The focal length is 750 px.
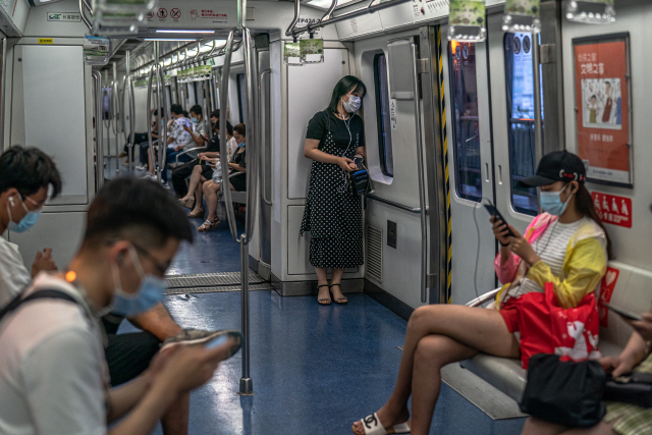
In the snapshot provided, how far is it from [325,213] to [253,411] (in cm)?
239

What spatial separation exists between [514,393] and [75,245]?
4346 millimetres

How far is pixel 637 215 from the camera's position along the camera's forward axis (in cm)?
316

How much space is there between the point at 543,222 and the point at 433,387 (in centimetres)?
89

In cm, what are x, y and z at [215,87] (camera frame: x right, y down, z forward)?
(-190, -225, 1296)

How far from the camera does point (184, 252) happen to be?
8422mm

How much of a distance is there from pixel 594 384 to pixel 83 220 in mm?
4646

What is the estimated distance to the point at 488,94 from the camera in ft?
14.4

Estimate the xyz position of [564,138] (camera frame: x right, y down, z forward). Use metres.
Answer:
(1.15, -0.38, 3.61)

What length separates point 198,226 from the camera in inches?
403

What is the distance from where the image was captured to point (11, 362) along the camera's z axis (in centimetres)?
145

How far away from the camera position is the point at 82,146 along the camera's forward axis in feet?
20.4

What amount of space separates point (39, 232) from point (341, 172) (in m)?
2.52

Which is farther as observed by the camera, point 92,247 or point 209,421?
point 209,421

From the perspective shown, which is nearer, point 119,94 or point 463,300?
point 463,300

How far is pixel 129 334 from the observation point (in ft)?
9.86

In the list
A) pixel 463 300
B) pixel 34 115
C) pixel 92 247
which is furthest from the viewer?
pixel 34 115

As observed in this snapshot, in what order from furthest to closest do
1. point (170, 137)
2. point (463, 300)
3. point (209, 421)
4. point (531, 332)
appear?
point (170, 137) > point (463, 300) > point (209, 421) > point (531, 332)

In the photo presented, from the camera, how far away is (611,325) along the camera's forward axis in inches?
128

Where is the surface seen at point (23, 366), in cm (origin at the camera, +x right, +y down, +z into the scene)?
(-57, 28, 142)

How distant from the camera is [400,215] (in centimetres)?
573

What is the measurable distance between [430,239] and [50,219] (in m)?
3.15

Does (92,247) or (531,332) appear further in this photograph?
(531,332)
